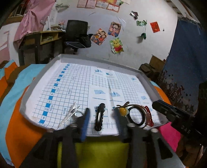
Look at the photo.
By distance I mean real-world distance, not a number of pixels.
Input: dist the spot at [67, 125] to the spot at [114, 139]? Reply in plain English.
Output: About 3.6 inches.
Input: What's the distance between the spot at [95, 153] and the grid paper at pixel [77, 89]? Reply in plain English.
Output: It comes to 5.7 inches.
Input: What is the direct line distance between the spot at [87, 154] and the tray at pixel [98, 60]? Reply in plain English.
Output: Estimated: 11.4 inches.
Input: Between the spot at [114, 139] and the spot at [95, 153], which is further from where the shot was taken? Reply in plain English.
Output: Probably the spot at [114, 139].
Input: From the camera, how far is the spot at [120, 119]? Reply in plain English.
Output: It's 3.8 inches away.
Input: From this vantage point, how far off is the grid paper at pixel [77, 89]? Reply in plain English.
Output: It's roughly 7.1 inches from the lens.
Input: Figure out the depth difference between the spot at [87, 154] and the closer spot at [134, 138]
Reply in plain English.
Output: Something like 1.7 inches.
